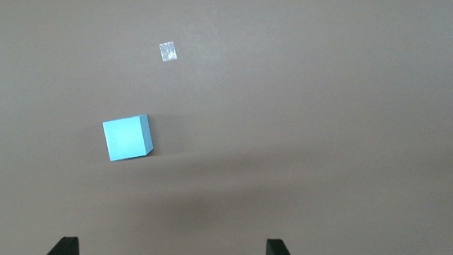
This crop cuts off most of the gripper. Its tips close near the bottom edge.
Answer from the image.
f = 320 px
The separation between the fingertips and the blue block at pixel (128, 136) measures 13.1 in.
